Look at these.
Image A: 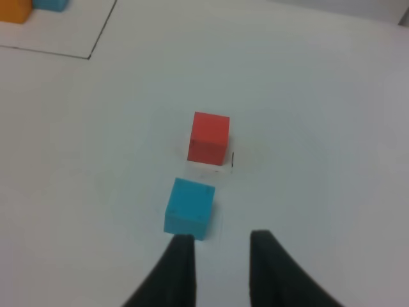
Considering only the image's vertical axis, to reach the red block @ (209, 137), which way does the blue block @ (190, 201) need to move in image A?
up

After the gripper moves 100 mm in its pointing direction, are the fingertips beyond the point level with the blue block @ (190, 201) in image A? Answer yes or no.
No

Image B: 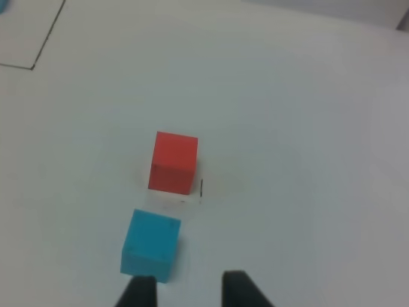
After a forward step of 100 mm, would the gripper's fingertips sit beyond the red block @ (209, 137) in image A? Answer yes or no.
No

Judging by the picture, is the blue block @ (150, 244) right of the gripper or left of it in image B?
left

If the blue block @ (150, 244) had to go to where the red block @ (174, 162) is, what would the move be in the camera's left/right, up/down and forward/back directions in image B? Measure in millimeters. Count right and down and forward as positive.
[+19, -66, +47]

